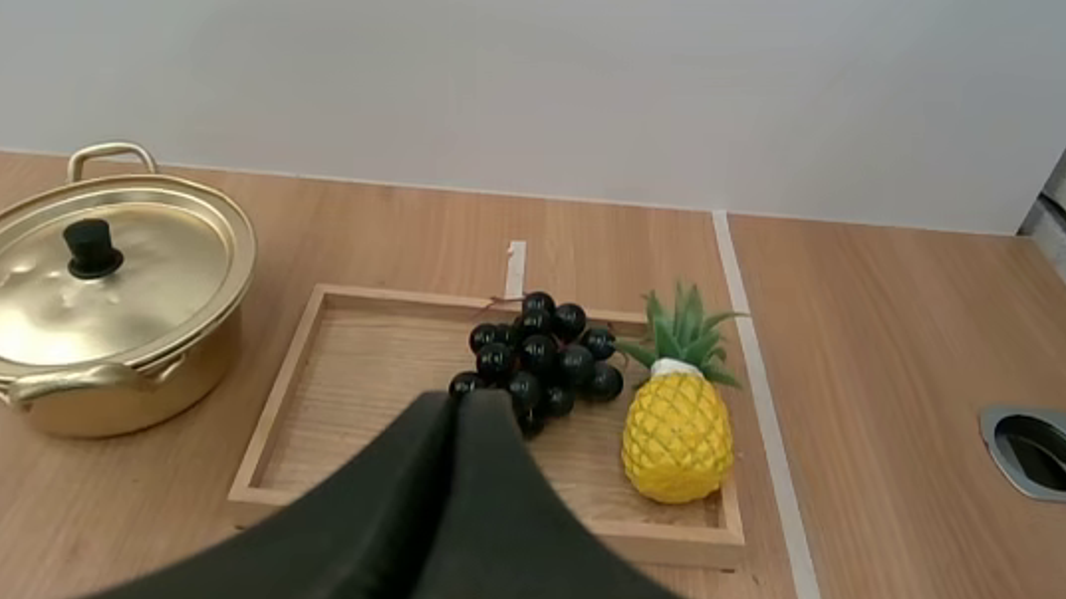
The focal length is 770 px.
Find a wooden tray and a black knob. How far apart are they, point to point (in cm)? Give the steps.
Wooden tray: at (370, 350), depth ~ 48.4 cm
Black knob: at (88, 239), depth ~ 41.0 cm
Difference in the image plane ~ 15.3 cm
Depth difference = 48.4 - 41.0 = 7.4 cm
Straight-line distance = sqrt(difference in the image plane**2 + depth difference**2) = sqrt(15.3**2 + 7.4**2) = 17.0 cm
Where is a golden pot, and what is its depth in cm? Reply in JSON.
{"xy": [82, 300], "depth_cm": 40.7}
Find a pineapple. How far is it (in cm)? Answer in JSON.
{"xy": [677, 439], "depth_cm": 38.3}
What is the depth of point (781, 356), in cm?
51.8
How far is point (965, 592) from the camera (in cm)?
39.8
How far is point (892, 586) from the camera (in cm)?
39.7
